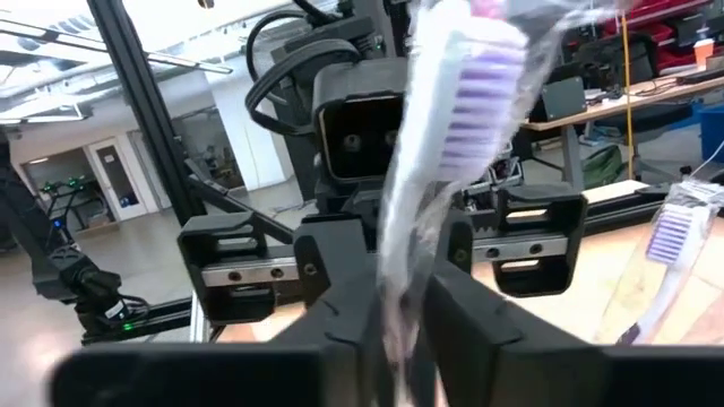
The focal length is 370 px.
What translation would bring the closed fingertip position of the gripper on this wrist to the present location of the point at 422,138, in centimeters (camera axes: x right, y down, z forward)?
(0.1, -3.2, -3.7)

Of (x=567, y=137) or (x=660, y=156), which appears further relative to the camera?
(x=660, y=156)

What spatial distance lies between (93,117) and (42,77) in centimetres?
57.3

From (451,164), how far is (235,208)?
52.5cm

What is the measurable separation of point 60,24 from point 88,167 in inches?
64.30

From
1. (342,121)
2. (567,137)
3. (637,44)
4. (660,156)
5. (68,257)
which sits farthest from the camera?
(660,156)

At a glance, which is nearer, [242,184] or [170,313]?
[170,313]

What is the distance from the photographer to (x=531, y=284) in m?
0.18

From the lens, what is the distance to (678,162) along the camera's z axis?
2.60m

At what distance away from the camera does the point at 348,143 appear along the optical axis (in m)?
0.17

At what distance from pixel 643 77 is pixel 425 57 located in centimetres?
322.5

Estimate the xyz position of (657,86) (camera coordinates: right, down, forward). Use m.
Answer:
(1.629, -0.654, 1.995)

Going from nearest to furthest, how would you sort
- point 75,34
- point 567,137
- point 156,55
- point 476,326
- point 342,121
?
point 476,326 < point 342,121 < point 567,137 < point 75,34 < point 156,55

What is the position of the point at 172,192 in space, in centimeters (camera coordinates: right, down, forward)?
(-28.5, -1.8, 54.2)

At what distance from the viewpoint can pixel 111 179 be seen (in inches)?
173.50

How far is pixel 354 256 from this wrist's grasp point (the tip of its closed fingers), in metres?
0.04

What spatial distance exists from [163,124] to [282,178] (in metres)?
4.40

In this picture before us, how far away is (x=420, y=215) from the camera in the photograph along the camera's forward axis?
0.08 meters

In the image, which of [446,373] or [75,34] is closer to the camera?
[446,373]

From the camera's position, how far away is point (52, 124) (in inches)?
162.22

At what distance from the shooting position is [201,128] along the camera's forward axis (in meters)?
4.48

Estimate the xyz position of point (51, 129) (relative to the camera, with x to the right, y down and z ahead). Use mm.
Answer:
(-3571, -860, 4126)

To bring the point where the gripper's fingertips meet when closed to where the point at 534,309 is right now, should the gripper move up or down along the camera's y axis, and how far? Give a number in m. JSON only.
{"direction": "down", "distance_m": 0.100}

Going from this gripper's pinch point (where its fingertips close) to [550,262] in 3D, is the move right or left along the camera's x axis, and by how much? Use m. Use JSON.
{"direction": "right", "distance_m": 0.082}

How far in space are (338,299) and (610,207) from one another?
2.043 feet

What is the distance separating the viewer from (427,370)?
10.8cm

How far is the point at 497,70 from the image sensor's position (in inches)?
2.62
